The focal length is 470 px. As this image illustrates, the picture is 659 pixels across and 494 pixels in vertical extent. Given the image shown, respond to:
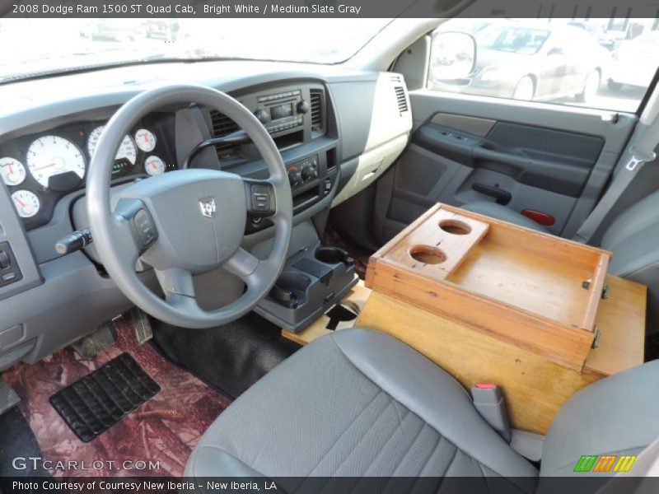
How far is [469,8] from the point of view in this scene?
1.99 metres

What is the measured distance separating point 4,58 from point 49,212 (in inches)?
21.1

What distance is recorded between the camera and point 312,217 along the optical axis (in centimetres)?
199

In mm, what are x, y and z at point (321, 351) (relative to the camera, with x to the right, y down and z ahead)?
(-20, 267, 1184)

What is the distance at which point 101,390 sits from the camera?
159 cm

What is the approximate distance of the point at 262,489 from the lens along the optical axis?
0.88 m

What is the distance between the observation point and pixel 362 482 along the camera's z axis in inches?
36.0

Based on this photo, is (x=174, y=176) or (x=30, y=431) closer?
(x=174, y=176)

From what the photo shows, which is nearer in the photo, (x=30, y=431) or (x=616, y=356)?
(x=616, y=356)

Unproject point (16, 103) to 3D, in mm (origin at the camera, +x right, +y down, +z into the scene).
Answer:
(-711, -326, 1058)

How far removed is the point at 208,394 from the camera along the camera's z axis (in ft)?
5.45

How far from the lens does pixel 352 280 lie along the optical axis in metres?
1.95

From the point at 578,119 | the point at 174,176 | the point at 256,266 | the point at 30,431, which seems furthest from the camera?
the point at 578,119

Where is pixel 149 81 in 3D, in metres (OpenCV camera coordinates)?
(-0.52, -0.48, 1.35)

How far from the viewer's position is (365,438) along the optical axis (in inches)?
38.8

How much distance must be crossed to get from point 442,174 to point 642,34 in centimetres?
95

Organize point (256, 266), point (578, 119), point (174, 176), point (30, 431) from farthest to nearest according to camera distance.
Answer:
1. point (578, 119)
2. point (30, 431)
3. point (256, 266)
4. point (174, 176)

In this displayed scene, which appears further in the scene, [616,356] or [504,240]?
[504,240]

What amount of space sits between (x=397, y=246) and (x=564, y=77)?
55.0 inches

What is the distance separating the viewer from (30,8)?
1206mm

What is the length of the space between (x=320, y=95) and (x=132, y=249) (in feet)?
3.59

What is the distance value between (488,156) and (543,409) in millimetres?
1339

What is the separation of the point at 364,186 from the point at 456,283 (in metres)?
1.16
